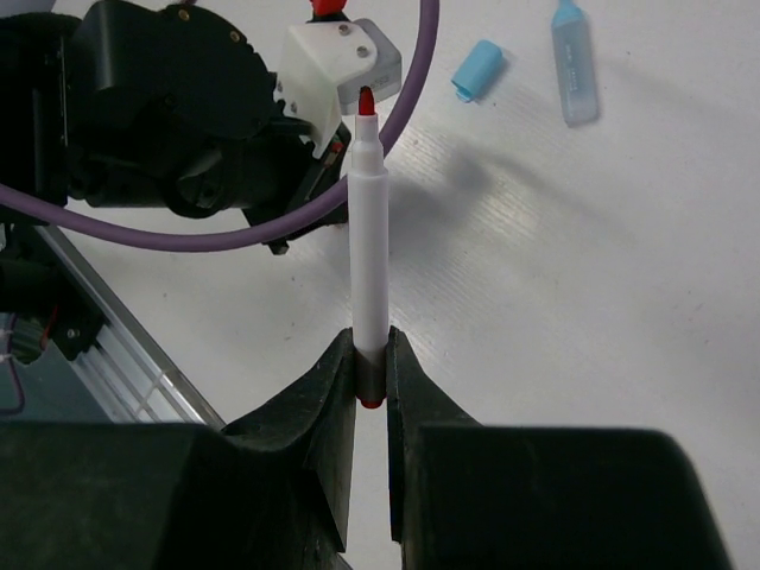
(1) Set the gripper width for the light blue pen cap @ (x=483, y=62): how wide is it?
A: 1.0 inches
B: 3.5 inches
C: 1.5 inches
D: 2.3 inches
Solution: A: 1.0 inches
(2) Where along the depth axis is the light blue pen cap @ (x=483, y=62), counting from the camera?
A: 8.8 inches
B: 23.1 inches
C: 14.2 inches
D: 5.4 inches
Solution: C: 14.2 inches
